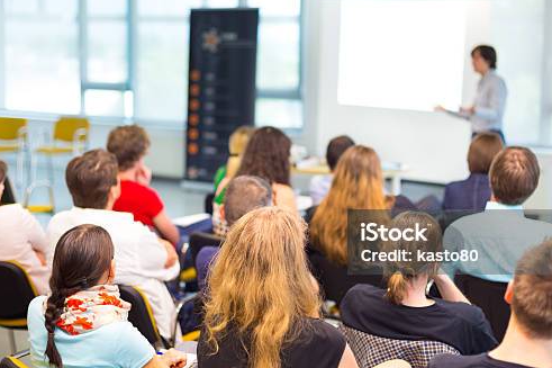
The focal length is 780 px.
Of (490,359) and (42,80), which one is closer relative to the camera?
(490,359)

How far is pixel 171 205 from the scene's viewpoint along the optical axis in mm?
8123

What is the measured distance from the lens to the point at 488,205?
119 inches

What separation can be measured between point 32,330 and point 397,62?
557 cm

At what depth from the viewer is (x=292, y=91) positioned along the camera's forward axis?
8.76m

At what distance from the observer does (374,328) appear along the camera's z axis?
2194 millimetres

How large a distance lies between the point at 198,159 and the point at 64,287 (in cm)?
670

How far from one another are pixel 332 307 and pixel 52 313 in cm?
216

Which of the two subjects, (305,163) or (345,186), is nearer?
(345,186)

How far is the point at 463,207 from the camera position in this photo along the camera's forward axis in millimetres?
3996

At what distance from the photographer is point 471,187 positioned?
397cm

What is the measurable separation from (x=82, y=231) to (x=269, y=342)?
2.24 feet

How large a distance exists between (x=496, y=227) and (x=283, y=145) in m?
1.56

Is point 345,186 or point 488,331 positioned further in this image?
point 345,186

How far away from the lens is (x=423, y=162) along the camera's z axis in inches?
286

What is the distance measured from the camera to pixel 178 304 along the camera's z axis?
3527 mm

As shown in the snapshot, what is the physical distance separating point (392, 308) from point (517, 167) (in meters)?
1.04

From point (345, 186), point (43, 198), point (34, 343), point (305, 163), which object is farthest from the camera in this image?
point (43, 198)

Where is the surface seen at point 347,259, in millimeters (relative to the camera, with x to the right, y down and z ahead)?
(307, 321, 3333)

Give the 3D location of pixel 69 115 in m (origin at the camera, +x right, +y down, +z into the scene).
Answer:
(-2.73, -0.91, 10.31)

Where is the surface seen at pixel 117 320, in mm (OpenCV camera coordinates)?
(-424, 364, 2101)

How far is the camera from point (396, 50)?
7159 mm

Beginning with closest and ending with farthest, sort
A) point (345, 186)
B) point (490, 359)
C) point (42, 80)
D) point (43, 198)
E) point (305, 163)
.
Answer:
1. point (490, 359)
2. point (345, 186)
3. point (305, 163)
4. point (43, 198)
5. point (42, 80)
